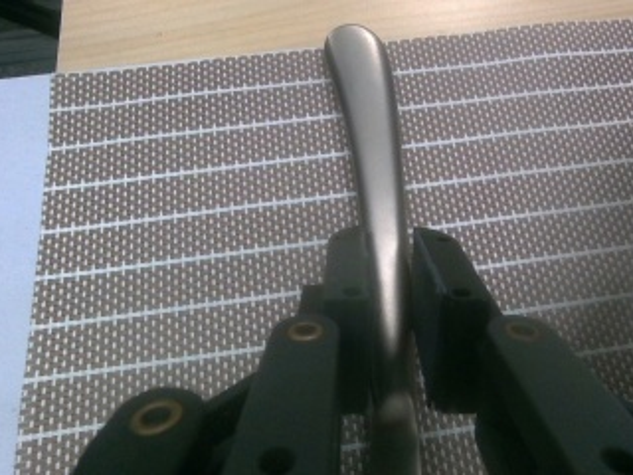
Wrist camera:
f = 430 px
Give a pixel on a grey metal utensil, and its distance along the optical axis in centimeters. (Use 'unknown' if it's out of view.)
(370, 127), 10 cm
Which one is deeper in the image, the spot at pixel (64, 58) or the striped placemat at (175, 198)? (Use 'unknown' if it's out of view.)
spot at pixel (64, 58)
